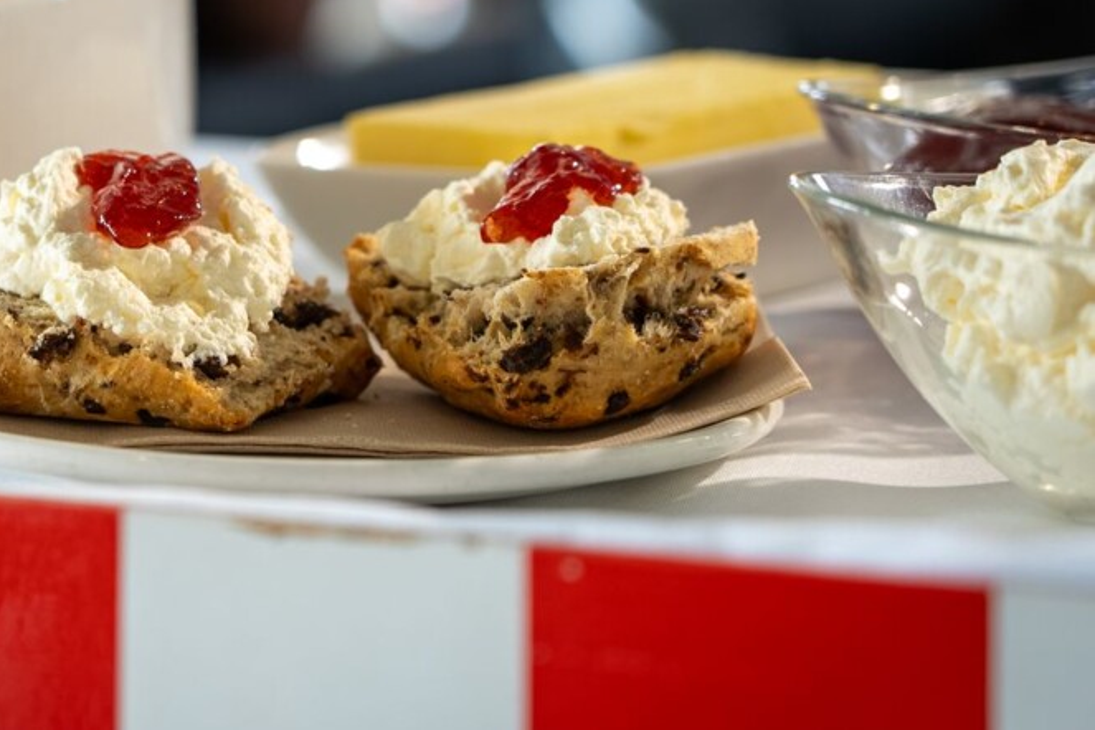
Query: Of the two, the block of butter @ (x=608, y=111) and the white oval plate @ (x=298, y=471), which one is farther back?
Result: block of butter
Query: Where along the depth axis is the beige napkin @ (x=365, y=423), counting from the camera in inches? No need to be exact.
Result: 19
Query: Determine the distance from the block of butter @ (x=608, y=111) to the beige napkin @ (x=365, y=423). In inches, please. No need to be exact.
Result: 8
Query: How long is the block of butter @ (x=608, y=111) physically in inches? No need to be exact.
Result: 5
